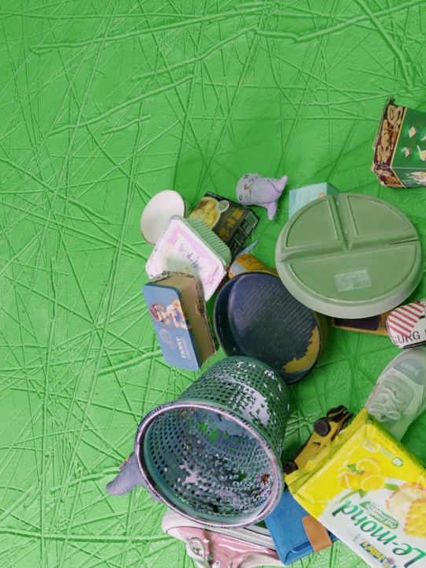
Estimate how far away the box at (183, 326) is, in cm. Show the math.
Edges: (166, 271), (198, 369)
Real size ≈ 18.2 cm
Size in the image = √((198 − 166)² + (369 − 271)²) = 103 px
Focal length ≈ 720 px
Distance from the camera = focal length × real size / size in the image = 720 × 18.2 / 103 = 127.2 cm
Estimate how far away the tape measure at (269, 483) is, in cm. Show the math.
Edges: (279, 464), (279, 496)
Real size ≈ 5.1 cm
Size in the image = 496 − 464 = 32 px
Distance from the camera = focal length × real size / size in the image = 720 × 5.1 / 32 = 114.7 cm
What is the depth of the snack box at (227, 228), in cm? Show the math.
Edges: (201, 197), (247, 241)
Real size ≈ 11.6 cm
Size in the image = √((247 − 201)² + (241 − 197)²) = 64 px
Distance from the camera = focal length × real size / size in the image = 720 × 11.6 / 64 = 130.5 cm
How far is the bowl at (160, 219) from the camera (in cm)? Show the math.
Edges: (141, 233), (180, 195)
Real size ≈ 10.7 cm
Size in the image = √((180 − 141)² + (233 − 195)²) = 54 px
Distance from the camera = focal length × real size / size in the image = 720 × 10.7 / 54 = 142.7 cm
